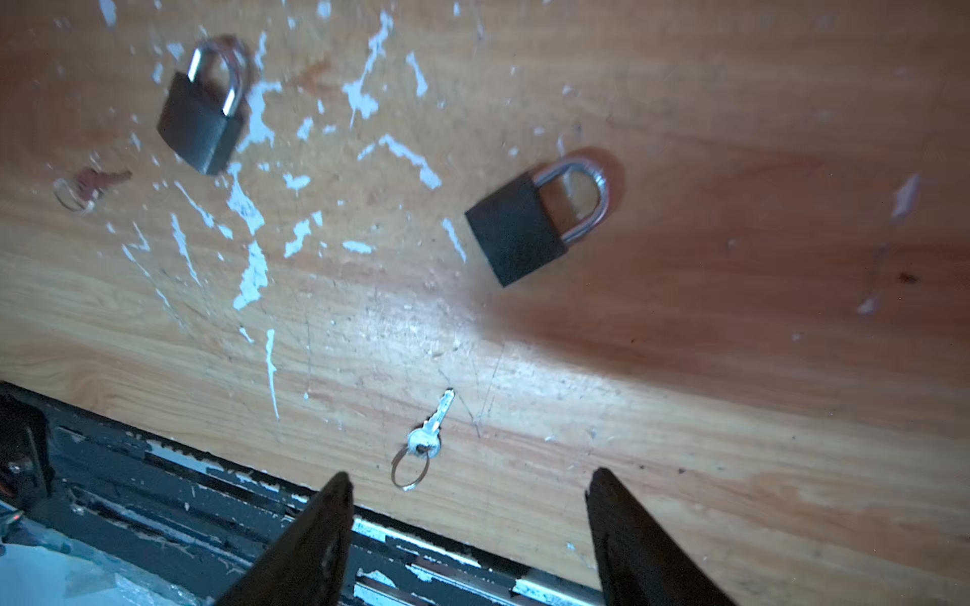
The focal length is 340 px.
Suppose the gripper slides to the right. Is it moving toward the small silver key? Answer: No.
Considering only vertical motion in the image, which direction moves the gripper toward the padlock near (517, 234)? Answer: Up.
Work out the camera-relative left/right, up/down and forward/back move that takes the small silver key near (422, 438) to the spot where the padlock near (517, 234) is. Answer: 4.2 centimetres right, 8.8 centimetres up and 4.3 centimetres back.
